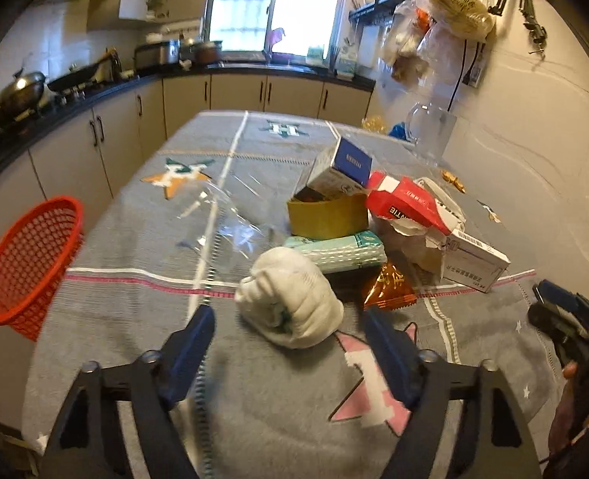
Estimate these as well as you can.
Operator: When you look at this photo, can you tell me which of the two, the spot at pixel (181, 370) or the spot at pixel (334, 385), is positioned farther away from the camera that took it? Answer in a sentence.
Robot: Given the spot at pixel (181, 370) and the spot at pixel (334, 385), the farther one from the lens is the spot at pixel (334, 385).
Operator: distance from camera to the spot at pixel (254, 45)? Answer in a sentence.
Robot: The distance from the camera to the spot at pixel (254, 45) comes out to 151.7 centimeters.
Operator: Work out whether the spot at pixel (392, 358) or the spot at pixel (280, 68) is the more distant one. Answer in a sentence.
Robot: Checking the spot at pixel (392, 358) against the spot at pixel (280, 68), the farther from the camera turns out to be the spot at pixel (280, 68).
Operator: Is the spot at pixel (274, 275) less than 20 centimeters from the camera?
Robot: Yep
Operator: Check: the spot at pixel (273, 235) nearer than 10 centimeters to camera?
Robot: Nope
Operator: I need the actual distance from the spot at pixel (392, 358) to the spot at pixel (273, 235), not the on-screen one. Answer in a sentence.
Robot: A string stretched from the spot at pixel (392, 358) to the spot at pixel (273, 235) would measure 16.8 centimeters.
